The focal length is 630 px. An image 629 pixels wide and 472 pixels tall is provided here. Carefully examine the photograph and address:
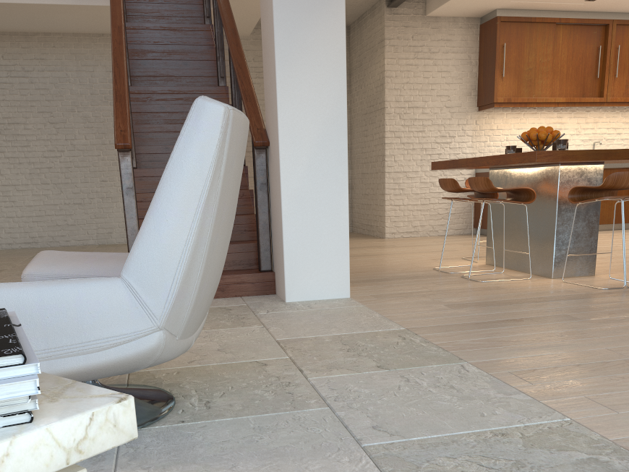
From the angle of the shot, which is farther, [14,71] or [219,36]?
[14,71]

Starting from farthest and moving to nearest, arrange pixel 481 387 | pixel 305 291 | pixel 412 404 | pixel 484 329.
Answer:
pixel 305 291 > pixel 484 329 > pixel 481 387 > pixel 412 404

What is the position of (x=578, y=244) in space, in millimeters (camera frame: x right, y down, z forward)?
(1998, 71, 4846)

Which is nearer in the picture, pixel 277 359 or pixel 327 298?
pixel 277 359

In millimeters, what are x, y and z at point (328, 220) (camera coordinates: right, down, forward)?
(92, -93, 4205)

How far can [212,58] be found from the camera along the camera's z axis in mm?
6762

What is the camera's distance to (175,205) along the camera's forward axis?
1.78 m

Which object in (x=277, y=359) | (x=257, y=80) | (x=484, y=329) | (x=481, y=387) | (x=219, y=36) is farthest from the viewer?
(x=257, y=80)

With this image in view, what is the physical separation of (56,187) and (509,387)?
837cm

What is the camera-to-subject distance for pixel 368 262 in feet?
20.6

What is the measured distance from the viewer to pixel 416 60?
8800 millimetres

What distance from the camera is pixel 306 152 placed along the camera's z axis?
4.14m

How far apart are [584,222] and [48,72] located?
7.44 m

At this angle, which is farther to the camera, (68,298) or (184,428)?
(184,428)

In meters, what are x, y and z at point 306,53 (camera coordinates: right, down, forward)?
(-0.05, -1.09, 4.10)

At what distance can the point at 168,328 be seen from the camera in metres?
1.80

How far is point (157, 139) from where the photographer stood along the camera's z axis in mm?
5710

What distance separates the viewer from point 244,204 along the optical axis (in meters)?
5.17

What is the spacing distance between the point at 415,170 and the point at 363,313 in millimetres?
5449

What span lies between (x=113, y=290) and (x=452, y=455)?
1.04 m

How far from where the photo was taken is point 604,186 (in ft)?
14.1

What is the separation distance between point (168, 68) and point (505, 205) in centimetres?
357

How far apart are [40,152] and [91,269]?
751 centimetres
